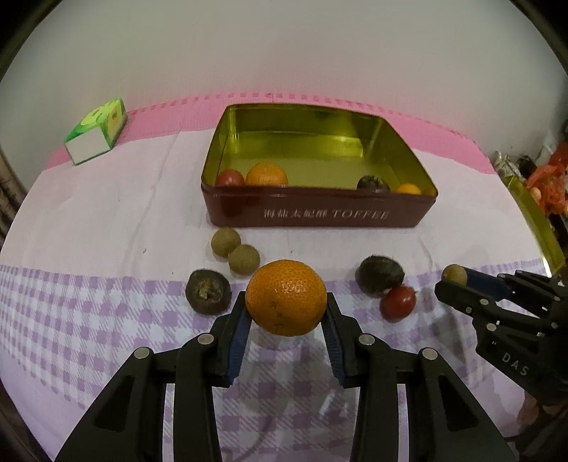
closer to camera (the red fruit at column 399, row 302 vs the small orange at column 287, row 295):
small orange
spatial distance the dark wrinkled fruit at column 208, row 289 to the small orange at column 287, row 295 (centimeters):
7.7
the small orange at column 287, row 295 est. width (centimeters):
3.8
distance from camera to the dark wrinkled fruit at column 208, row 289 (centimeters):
14.6
